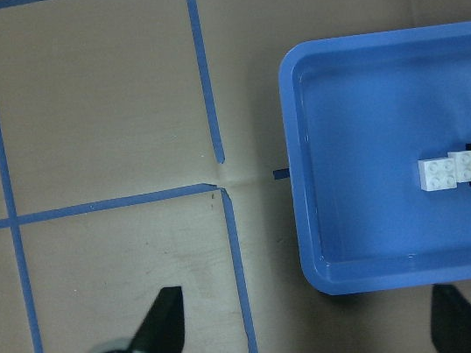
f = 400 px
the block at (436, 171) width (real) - 3.5 cm
